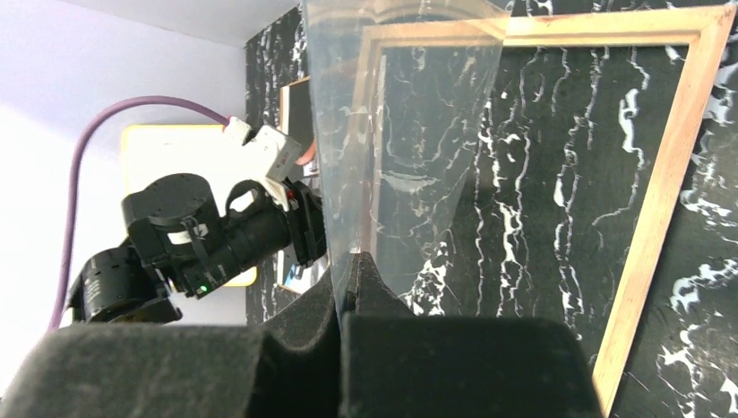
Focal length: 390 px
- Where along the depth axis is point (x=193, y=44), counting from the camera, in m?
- Looks like 0.913 metres.
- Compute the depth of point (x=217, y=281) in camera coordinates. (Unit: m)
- Close to 0.364 metres.
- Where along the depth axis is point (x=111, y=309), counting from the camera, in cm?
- It's about 31.6 centimetres away.
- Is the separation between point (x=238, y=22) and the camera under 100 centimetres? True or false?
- true
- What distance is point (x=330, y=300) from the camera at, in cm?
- 9.3 centimetres or so.
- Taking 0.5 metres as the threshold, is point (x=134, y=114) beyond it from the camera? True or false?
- true
